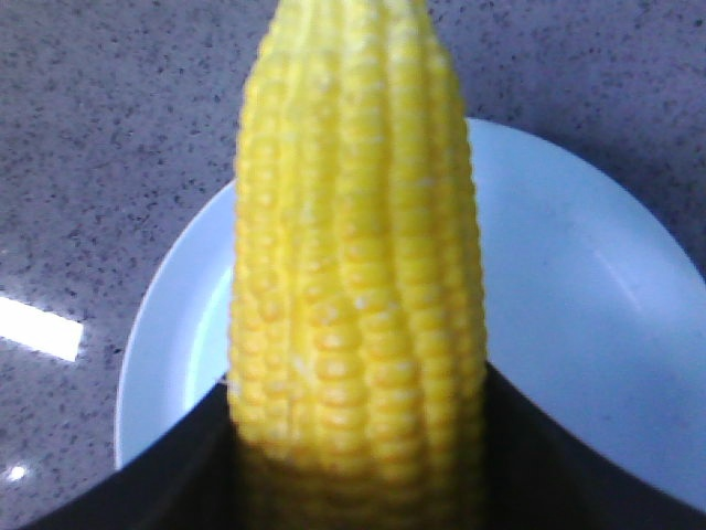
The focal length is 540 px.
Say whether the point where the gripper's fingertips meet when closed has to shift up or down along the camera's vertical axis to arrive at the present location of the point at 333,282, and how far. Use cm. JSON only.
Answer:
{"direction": "up", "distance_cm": 2.7}

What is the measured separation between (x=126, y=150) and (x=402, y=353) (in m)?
0.19

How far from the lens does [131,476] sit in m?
0.07

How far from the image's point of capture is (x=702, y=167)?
167 mm

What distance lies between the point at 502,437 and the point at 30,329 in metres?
0.21

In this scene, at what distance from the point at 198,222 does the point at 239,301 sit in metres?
0.11

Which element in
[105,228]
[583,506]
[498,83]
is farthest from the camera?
[105,228]

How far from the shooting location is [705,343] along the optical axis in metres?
0.14

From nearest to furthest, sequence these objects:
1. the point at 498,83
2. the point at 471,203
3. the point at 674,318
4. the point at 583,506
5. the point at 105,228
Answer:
1. the point at 583,506
2. the point at 471,203
3. the point at 674,318
4. the point at 498,83
5. the point at 105,228

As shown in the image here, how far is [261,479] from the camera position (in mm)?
84

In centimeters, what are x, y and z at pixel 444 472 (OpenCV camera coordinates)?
(1.4, 3.3, 8.2)

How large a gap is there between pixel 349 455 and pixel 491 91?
148 millimetres

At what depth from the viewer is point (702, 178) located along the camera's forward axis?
0.546 feet

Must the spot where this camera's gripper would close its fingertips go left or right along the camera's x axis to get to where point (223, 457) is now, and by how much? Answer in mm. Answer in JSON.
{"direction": "left", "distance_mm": 23}

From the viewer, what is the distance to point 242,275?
8.9cm

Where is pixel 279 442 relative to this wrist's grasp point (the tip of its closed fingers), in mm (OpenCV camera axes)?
(-13, -3, -35)

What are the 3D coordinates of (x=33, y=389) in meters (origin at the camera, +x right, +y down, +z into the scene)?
(-0.129, 0.056, 0.223)

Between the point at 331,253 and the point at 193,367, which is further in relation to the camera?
the point at 193,367

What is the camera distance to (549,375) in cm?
16.6

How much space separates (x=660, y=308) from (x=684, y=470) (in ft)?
0.14

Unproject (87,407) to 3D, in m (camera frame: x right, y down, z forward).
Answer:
(-0.103, 0.061, 0.215)

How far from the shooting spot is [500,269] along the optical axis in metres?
0.17

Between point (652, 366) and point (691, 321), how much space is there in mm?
16

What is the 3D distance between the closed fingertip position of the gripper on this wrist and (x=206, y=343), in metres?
0.10

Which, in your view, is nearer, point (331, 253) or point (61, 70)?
point (331, 253)

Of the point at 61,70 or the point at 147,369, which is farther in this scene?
the point at 61,70

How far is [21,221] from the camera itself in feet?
0.79
